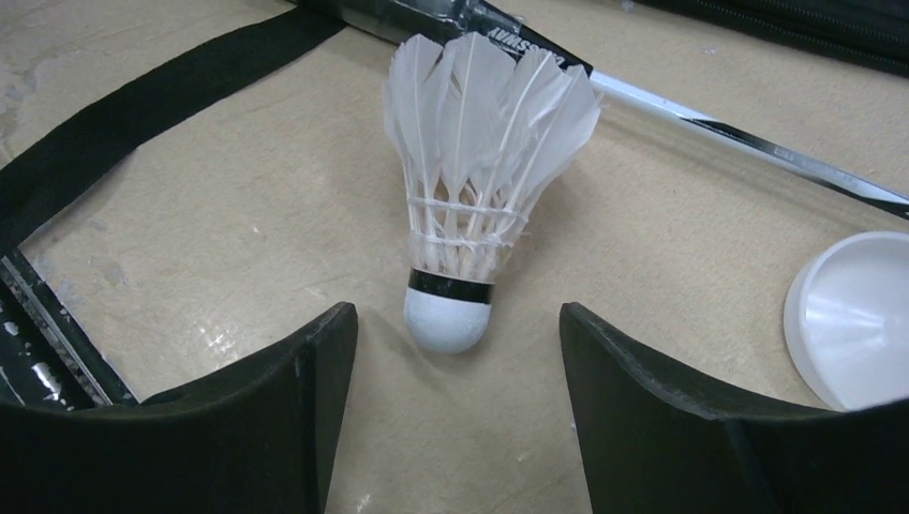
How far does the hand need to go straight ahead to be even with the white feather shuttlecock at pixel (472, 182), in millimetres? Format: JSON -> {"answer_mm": 11}
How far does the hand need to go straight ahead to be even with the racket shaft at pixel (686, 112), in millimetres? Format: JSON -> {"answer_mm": 58}
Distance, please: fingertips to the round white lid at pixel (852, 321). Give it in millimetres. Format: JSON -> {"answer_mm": 132}
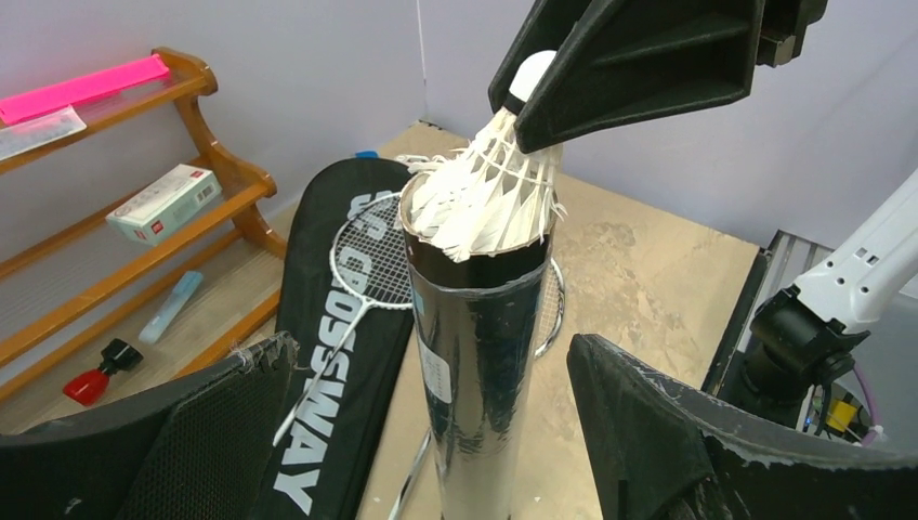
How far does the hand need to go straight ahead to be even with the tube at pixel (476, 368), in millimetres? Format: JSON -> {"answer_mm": 32}
